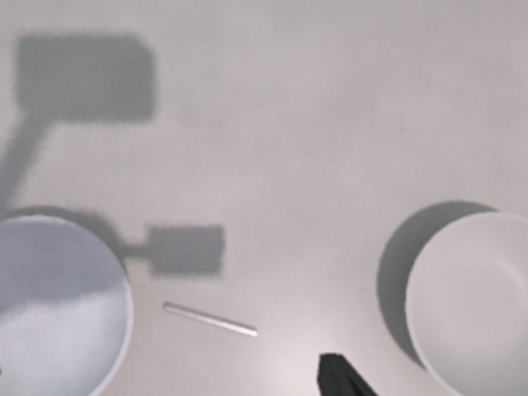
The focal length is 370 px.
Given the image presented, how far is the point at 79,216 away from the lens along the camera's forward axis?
22.3 cm

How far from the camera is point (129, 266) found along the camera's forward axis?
0.222 meters

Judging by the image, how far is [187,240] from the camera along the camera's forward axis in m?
0.229

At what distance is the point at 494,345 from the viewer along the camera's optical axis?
0.782 feet

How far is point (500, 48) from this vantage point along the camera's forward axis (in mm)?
277

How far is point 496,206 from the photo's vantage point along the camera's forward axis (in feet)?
0.846

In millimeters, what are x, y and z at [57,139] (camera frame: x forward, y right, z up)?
(229, -134, 38)

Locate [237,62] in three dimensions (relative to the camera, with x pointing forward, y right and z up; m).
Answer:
(0.253, -0.019, 0.091)

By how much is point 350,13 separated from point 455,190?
13.9 centimetres

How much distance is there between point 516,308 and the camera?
24.4 cm

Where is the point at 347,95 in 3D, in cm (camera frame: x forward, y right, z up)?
(25.8, 5.4, 6.8)

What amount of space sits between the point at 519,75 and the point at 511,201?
0.089 metres

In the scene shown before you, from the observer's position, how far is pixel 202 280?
227mm

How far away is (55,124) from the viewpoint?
0.231m
